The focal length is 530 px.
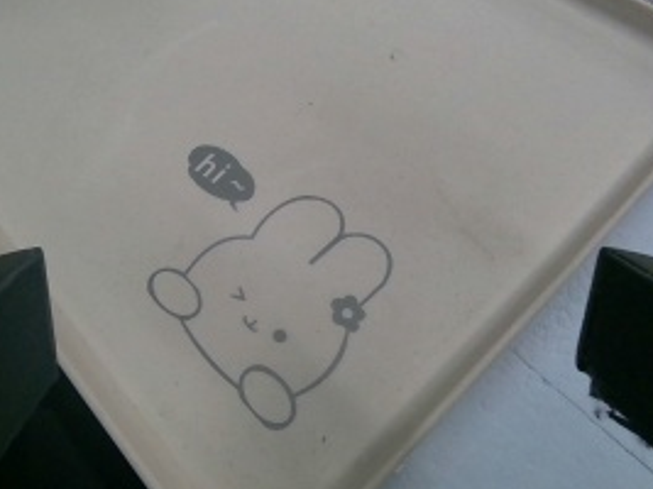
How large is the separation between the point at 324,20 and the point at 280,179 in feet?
0.292

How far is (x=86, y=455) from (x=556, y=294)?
0.160 meters

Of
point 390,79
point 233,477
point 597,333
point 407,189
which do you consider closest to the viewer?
point 597,333

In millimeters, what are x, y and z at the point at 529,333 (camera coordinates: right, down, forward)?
(65, 29, 181)

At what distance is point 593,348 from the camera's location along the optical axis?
0.318 feet

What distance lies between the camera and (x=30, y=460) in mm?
154

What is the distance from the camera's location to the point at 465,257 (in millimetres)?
191

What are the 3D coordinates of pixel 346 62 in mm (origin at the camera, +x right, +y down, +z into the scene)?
(8, -79, 231)

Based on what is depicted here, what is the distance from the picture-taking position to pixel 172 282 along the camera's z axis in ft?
0.590

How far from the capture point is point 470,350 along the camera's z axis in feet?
0.575

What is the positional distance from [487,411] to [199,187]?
125 mm

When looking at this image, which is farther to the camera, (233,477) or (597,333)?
(233,477)

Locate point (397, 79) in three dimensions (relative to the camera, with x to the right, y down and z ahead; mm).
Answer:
(29, -70, 228)

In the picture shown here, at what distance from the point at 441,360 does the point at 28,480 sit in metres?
0.132

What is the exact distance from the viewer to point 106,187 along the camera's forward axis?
0.196m

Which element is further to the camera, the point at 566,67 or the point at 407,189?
the point at 566,67

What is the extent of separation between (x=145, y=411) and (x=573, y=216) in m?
0.162

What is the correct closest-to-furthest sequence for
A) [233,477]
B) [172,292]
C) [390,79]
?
[233,477]
[172,292]
[390,79]

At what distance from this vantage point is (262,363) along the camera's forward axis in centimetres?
16.9

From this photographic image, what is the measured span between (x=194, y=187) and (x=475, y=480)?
0.135 m

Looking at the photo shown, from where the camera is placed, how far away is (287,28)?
0.785 feet

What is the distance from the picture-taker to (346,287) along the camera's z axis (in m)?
0.183

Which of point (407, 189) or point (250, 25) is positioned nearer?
point (407, 189)
